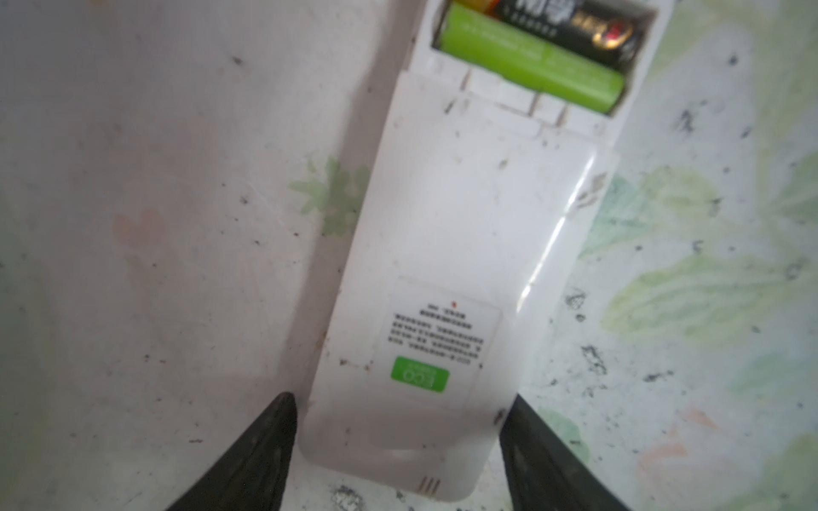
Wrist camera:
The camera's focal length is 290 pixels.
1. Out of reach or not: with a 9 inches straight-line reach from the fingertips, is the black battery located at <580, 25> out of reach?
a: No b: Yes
a
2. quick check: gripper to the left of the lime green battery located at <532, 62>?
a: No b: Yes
b
